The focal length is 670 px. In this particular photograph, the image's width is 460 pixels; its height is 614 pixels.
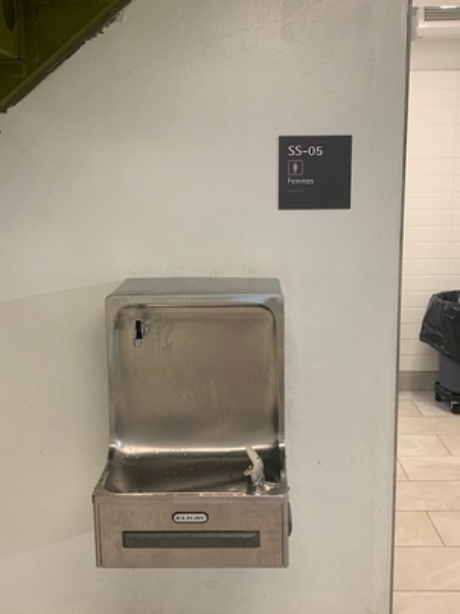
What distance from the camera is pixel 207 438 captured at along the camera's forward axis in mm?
2114

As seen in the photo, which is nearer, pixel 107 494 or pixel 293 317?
pixel 107 494

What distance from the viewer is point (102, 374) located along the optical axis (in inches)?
84.9

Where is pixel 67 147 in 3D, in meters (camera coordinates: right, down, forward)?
(-0.49, -0.48, 2.01)

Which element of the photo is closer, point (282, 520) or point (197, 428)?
point (282, 520)

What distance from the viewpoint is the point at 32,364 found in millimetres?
2158

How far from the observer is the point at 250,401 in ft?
6.86

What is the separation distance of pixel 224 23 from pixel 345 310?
929mm

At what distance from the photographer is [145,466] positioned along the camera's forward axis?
2059mm

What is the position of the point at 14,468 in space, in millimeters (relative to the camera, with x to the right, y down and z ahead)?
(-701, 525, 2216)

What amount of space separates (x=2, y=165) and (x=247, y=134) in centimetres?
74

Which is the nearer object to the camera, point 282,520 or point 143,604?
point 282,520

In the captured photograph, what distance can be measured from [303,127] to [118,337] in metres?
0.84

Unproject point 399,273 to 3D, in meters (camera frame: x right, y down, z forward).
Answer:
(0.52, -0.10, 2.07)

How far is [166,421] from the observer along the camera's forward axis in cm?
210

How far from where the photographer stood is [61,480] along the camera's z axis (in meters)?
2.23

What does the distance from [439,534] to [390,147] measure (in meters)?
1.91

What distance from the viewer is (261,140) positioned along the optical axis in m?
2.01

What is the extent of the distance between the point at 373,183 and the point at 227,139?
1.51 ft

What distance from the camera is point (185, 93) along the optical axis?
1.99m

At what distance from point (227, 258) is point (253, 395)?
1.41 ft
